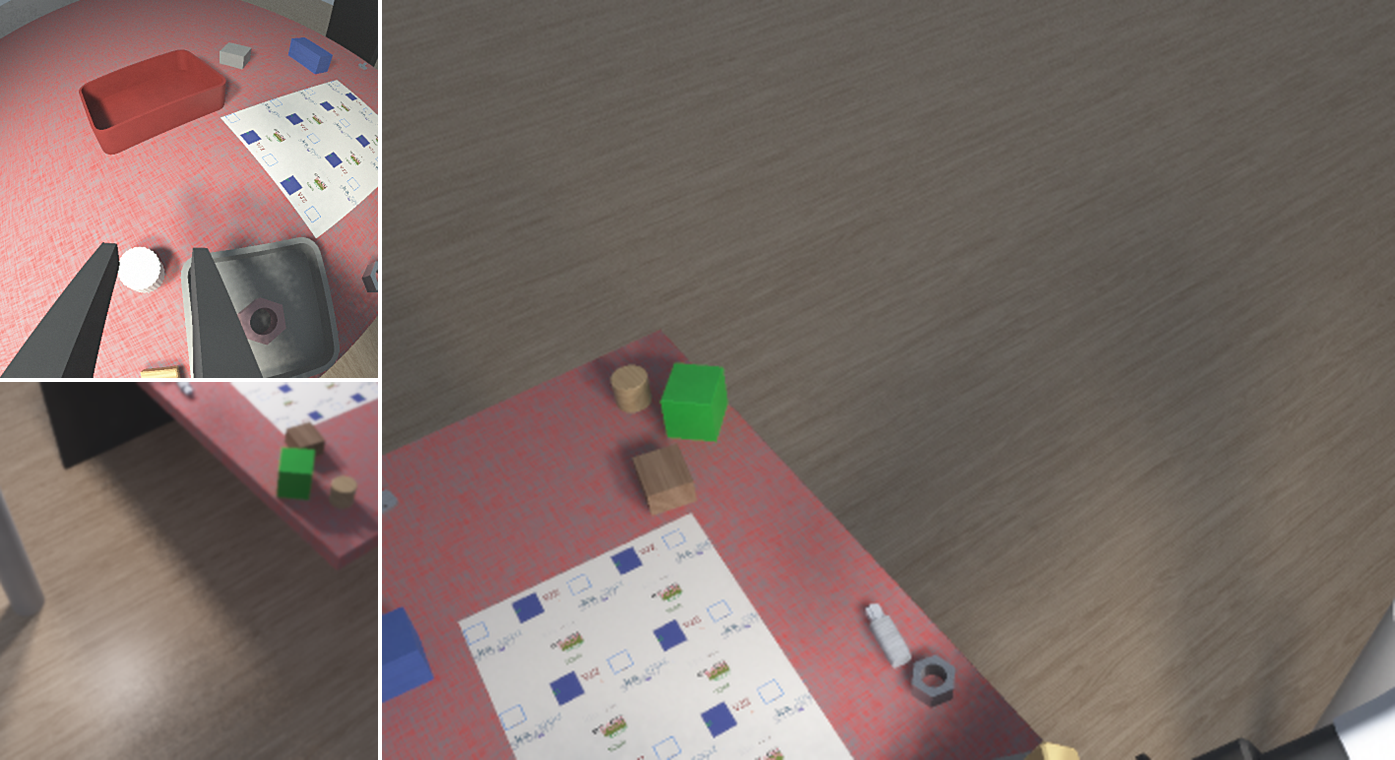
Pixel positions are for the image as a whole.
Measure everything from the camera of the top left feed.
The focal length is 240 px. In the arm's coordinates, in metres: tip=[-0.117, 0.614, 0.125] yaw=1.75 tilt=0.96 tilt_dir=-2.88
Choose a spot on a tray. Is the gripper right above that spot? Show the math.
Tray: pixel (288, 285)
Going straight down, the gripper lands at: (176, 286)
Error right in the image ≈ 0.112 m
Error up in the image ≈ -0.004 m
Image right, in the arm's axes = (cos(yaw), sin(yaw)) = (cos(1.75), sin(1.75)) = (-0.178, 0.984)
Image up, in the arm's axes = (-sin(yaw), cos(yaw)) = (-0.984, -0.178)
Move = error right * image right + error up * image up = 0.112 * (-0.178, 0.984) + (-0.004) * (-0.984, -0.178) = (-0.016, 0.111) m
Target = tip + move = (-0.117, 0.614) + (-0.016, 0.111) = (-0.133, 0.725) m
Length of the move = sqrt((-0.016)^2 + 0.111^2) = 0.112 m
Lined up (within 0.02 m)? 0.112 >= 0.02, so no
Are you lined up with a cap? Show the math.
Cap: pixel (141, 269)
Going straight down, the gripper lands at: (176, 286)
Error right in the image ≈ -0.029 m
Error up in the image ≈ 0.010 m
Image right, in the arm's axes = (cos(yaw), sin(yaw)) = (cos(1.75), sin(1.75)) = (-0.178, 0.984)
Image up, in the arm's axes = (-sin(yaw), cos(yaw)) = (-0.984, -0.178)
Move = error right * image right + error up * image up = -0.029 * (-0.178, 0.984) + 0.010 * (-0.984, -0.178) = (-0.005, -0.030) m
Target = tip + move = (-0.117, 0.614) + (-0.005, -0.030) = (-0.122, 0.584) m
Length of the move = sqrt((-0.005)^2 + (-0.030)^2) = 0.030 m
Lined up (within 0.02 m)? 0.030 >= 0.02, so no
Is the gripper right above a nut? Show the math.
Nut: pixel (275, 320)
Going straight down, the gripper lands at: (176, 286)
Error right in the image ≈ 0.092 m
Error up in the image ≈ -0.037 m
Image right, in the arm's axes = (cos(yaw), sin(yaw)) = (cos(1.75), sin(1.75)) = (-0.178, 0.984)
Image up, in the arm's axes = (-sin(yaw), cos(yaw)) = (-0.984, -0.178)
Move = error right * image right + error up * image up = 0.092 * (-0.178, 0.984) + (-0.037) * (-0.984, -0.178) = (0.020, 0.097) m
Target = tip + move = (-0.117, 0.614) + (0.020, 0.097) = (-0.097, 0.711) m
Length of the move = sqrt(0.020^2 + 0.097^2) = 0.099 m
Lined up (within 0.02 m)? 0.099 >= 0.02, so no
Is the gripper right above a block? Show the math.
Block: pixel (234, 55)
Going straight down, the gripper lands at: (176, 286)
Error right in the image ≈ 0.096 m
Error up in the image ≈ 0.382 m
Image right, in the arm's axes = (cos(yaw), sin(yaw)) = (cos(1.75), sin(1.75)) = (-0.178, 0.984)
Image up, in the arm's axes = (-sin(yaw), cos(yaw)) = (-0.984, -0.178)
Move = error right * image right + error up * image up = 0.096 * (-0.178, 0.984) + 0.382 * (-0.984, -0.178) = (-0.393, 0.026) m
Target = tip + move = (-0.117, 0.614) + (-0.393, 0.026) = (-0.510, 0.640) m
Length of the move = sqrt((-0.393)^2 + 0.026^2) = 0.394 m
Lined up (within 0.02 m)? 0.394 >= 0.02, so no
